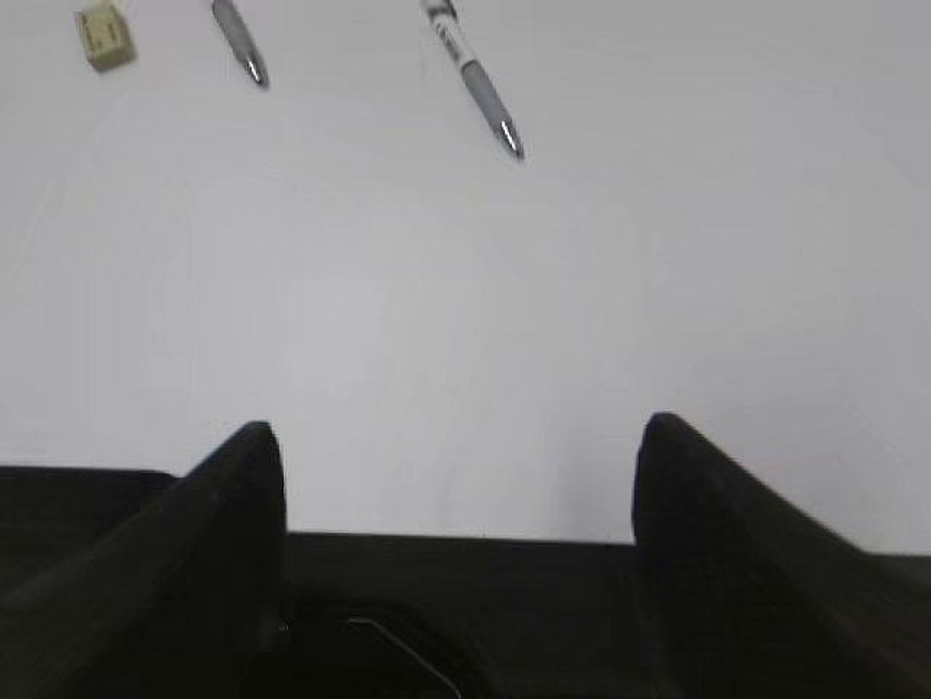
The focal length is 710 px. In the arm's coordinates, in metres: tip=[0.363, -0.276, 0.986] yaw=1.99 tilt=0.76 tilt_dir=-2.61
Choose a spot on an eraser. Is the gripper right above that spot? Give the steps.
Eraser: pixel (106, 32)
Spot straight below the gripper: (501, 529)
Error right in the image ≈ -0.202 m
Error up in the image ≈ 0.254 m
Image right, in the arm's axes = (cos(yaw), sin(yaw)) = (cos(1.99), sin(1.99)) = (-0.407, 0.913)
Image up, in the arm's axes = (-sin(yaw), cos(yaw)) = (-0.913, -0.407)
Move = error right × image right + error up × image up = -0.202 × (-0.407, 0.913) + 0.254 × (-0.913, -0.407) = (-0.150, -0.288) m
Target = tip + move = (0.363, -0.276) + (-0.150, -0.288) = (0.213, -0.564) m
Length of the move = √((-0.150)² + (-0.288)²) = 0.325 m
Lined up (within 0.02 m)? 0.325 ≥ 0.02, so no
